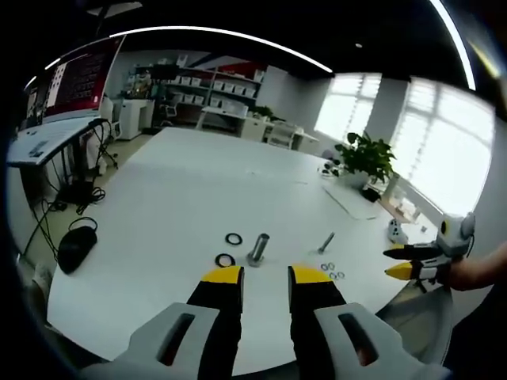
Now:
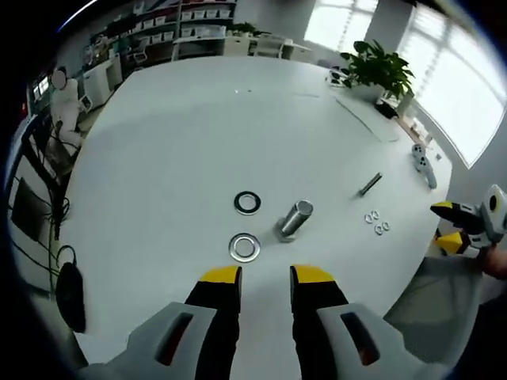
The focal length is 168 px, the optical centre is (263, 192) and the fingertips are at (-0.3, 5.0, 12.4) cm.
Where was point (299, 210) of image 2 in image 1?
[261, 238]
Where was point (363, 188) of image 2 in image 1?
[321, 246]
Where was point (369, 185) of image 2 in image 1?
[326, 243]
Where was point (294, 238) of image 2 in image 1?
[260, 264]
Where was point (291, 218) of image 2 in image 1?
[257, 245]
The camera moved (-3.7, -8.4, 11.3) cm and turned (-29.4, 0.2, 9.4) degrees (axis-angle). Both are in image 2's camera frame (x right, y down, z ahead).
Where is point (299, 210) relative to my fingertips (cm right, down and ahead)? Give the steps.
Match in image 1: (261, 238)
Lens distortion: small
Corrected for the turn = (261, 238) rotated by (29.4, -0.2, -9.4) degrees = (261, 150)
Disparity in y = 150 - 210 = -60 px
Pixels from centre = 150 - 192 = -42 px
Depth = (focal length * move down - pixels from centre * move ahead) / disparity = (168 * (-8.4) - (-42) * 11.3) / (-60) = (-1411.2 - (-474.6)) / (-60) = -936.6 / (-60) = 15.6 cm
Right of the camera = (x - centre x) * depth / focal length = (299 - 263) * 15.6 / 168 = 3.3 cm
Down from the camera = (y - centre y) * depth / focal length = (210 - 192) * 15.6 / 168 = 1.7 cm
Offset = (right, down, depth) - fingertips = (3.3, 1.7, 15.6) - (-0.3, 5.0, 12.4) = (3.6, -3.3, 3.2) cm
Is that point where the fingertips would close? no
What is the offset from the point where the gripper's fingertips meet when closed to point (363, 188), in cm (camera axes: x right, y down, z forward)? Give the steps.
Match in image 1: (321, 246)
Lens distortion: too large to triangulate
Estimated depth: about 26.7 cm
Right of the camera: about 18.1 cm
Down from the camera: about -0.7 cm
Offset = (right, down, depth) - fingertips = (18.1, -0.7, 26.7) - (-0.3, 5.0, 12.4) = (18.4, -5.7, 14.3) cm
Is that point where the fingertips would close? no
